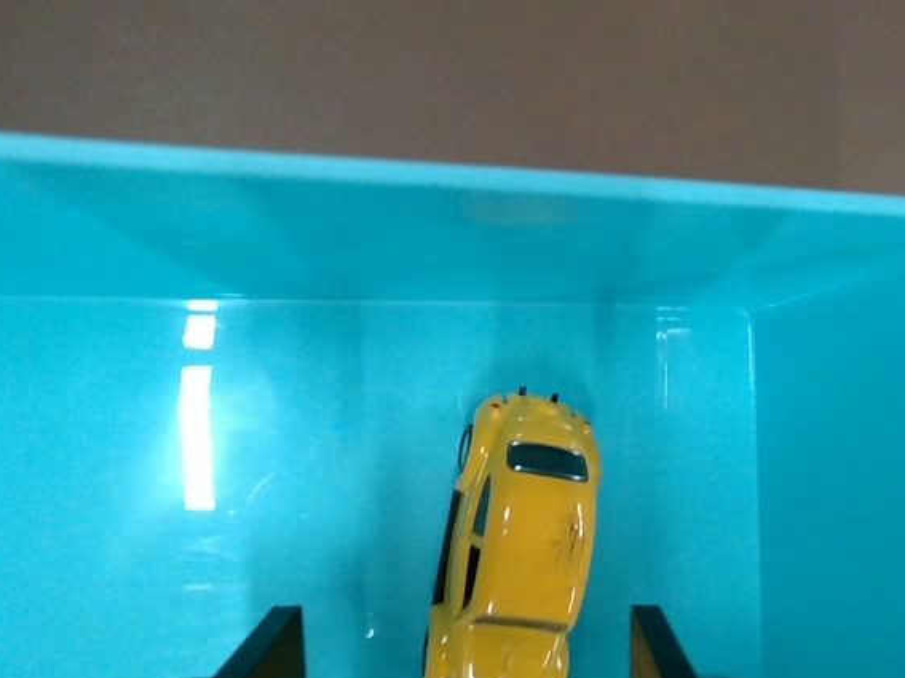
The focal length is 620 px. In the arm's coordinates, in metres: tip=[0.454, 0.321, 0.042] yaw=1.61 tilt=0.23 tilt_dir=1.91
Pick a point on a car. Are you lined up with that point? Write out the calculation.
Car: at (517, 557)
Spot straight below the gripper: (454, 592)
Error right in the image ≈ 0.017 m
Error up in the image ≈ 0.012 m
Image right, in the arm's axes = (cos(yaw), sin(yaw)) = (cos(1.61), sin(1.61)) = (-0.039, 0.999)
Image up, in the arm's axes = (-sin(yaw), cos(yaw)) = (-0.999, -0.039)
Move = error right × image right + error up × image up = 0.017 × (-0.039, 0.999) + 0.012 × (-0.999, -0.039) = (-0.013, 0.017) m
Target = tip + move = (0.454, 0.321) + (-0.013, 0.017) = (0.441, 0.338) m
Distance to move = √((-0.013)² + 0.017²) = 0.021 m
Lined up (within 0.02 m)? 0.021 ≥ 0.02, so no
